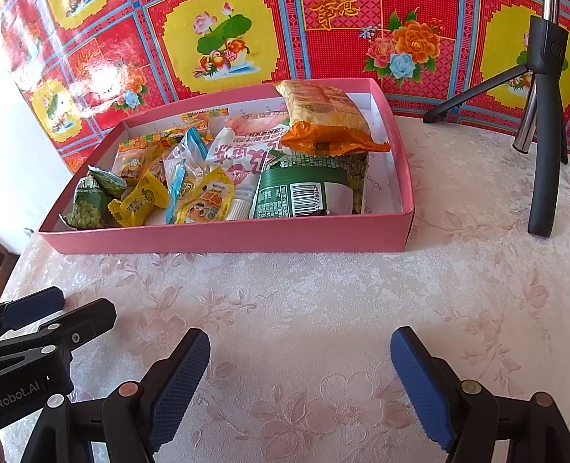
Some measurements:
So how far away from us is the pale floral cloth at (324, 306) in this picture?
13.0 centimeters
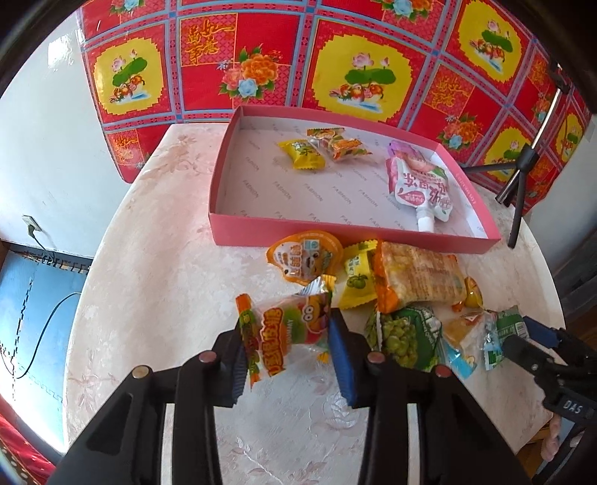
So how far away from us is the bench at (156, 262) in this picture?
13.5 centimeters
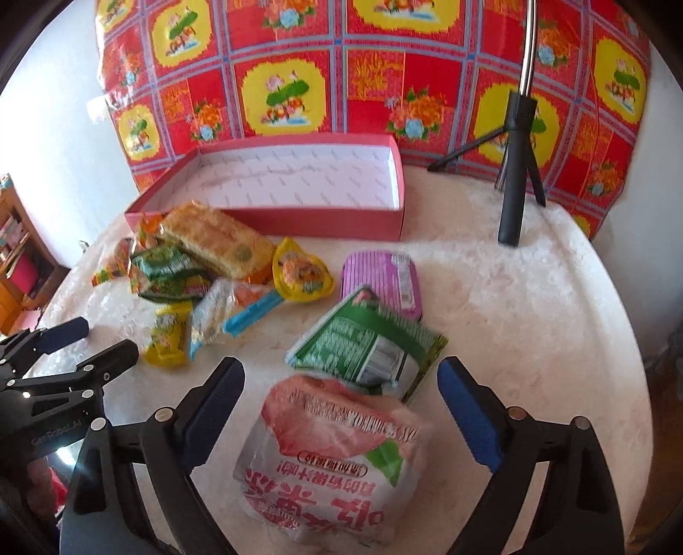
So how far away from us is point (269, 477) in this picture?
7.8 centimeters
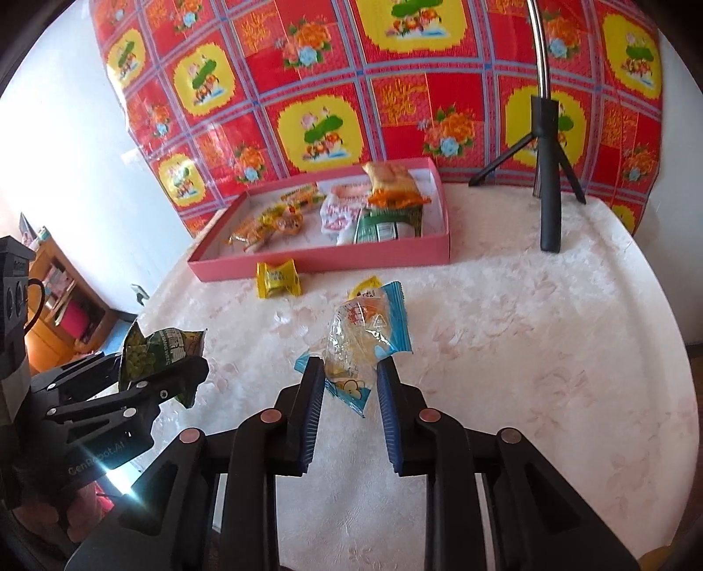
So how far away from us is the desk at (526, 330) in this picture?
16.2 centimeters
